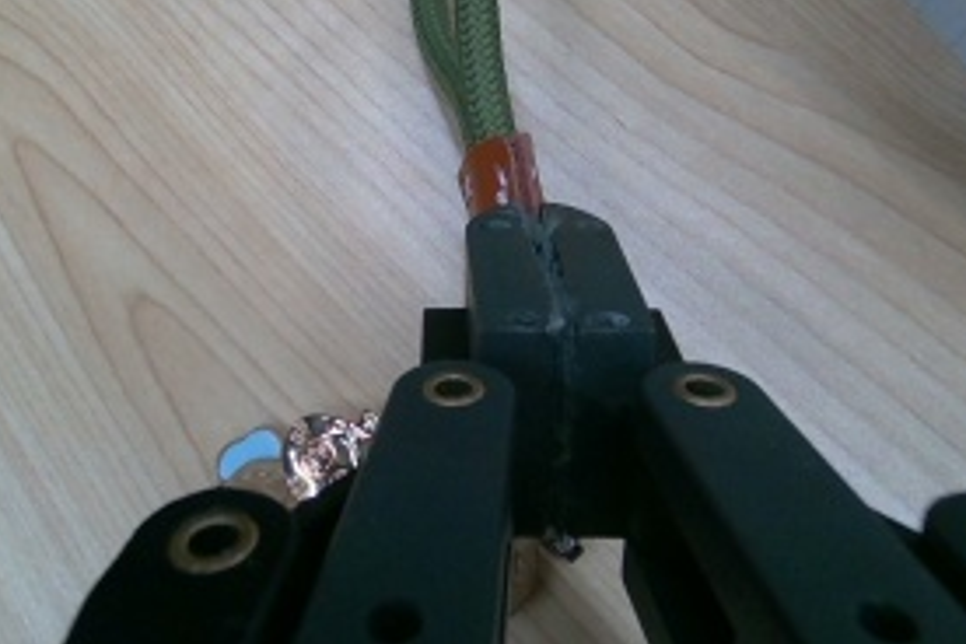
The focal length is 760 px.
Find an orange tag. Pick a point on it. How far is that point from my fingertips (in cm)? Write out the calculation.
Where the fingertips would meet: at (531, 271), depth ≈ 11.2 cm
Orange tag: at (502, 173), depth ≈ 11.6 cm
Forward = object depth - fingertip depth = 11.6 - 11.2 = 0.4 cm
Right of the fingertips ≈ -0.4 cm
Down from the fingertips ≈ -1.5 cm
Distance = √(forward² + right² + down²) = √(0.4² + (-0.4)² + (-1.5)²) = 1.6 cm
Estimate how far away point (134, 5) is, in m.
0.177
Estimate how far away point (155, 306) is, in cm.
14.7
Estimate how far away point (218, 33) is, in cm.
17.1
